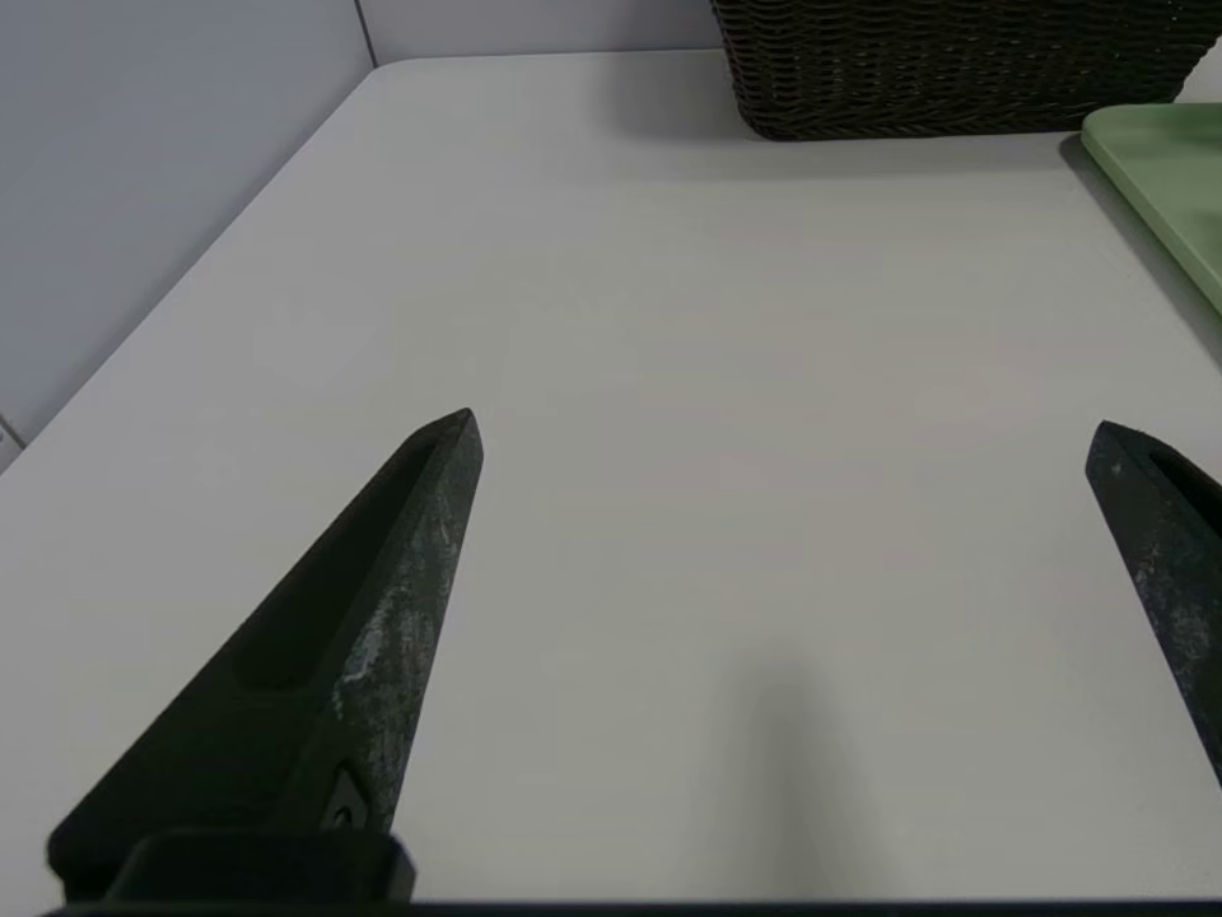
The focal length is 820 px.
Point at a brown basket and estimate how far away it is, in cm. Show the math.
Location: (853, 68)
Endpoints: (731, 70), (1192, 70)
Size in pixels = 1192 − 731 = 461 px
Real size ≈ 23.6 cm
Distance from the camera = focal length × real size / size in pixels = 820 × 23.6 / 461 = 42.0 cm
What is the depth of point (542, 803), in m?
0.182
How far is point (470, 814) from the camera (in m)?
0.180
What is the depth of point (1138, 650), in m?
0.206
